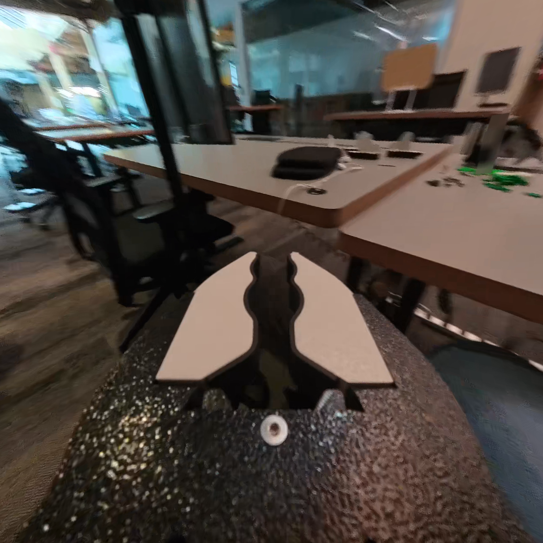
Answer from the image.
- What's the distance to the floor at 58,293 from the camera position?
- The depth is 132.3 centimeters.
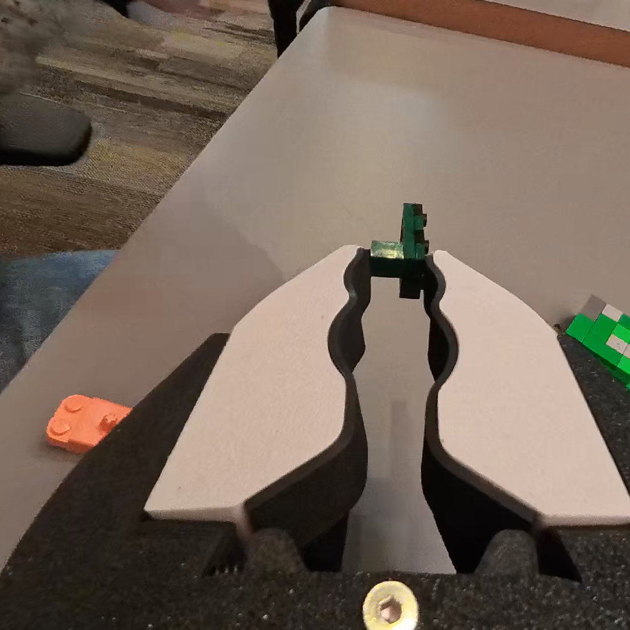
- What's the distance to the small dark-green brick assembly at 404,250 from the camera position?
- The depth is 13.5 centimeters.
